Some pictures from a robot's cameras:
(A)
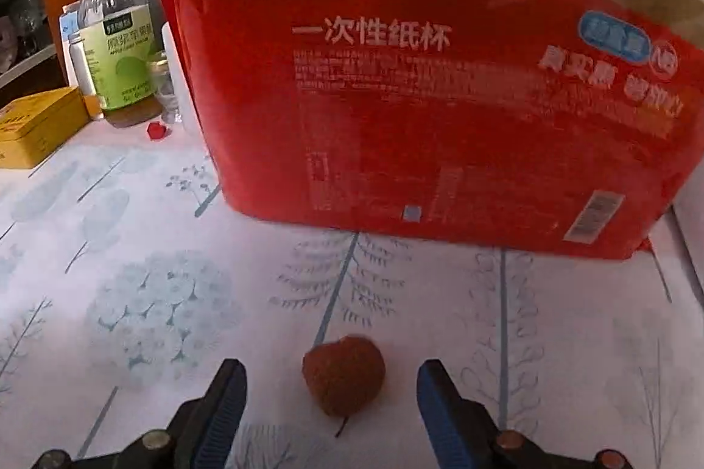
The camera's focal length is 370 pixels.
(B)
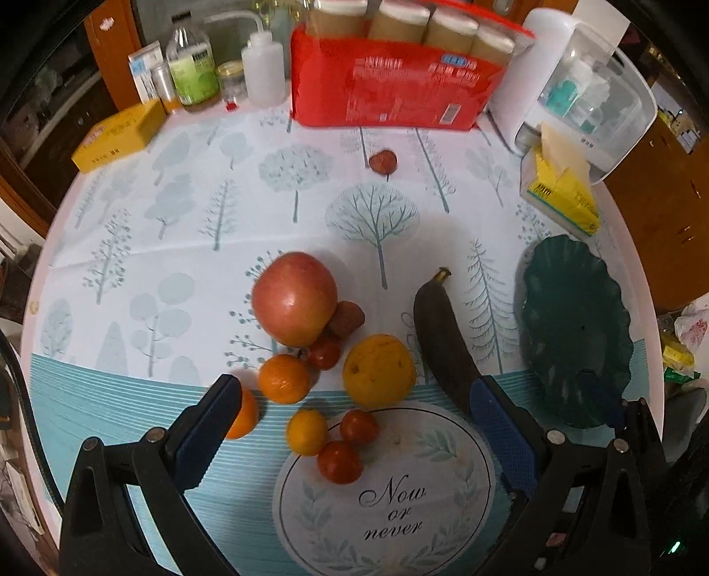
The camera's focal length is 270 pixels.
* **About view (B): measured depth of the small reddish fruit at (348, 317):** 20.7 centimeters.
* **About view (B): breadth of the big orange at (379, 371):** 5.2 centimeters.
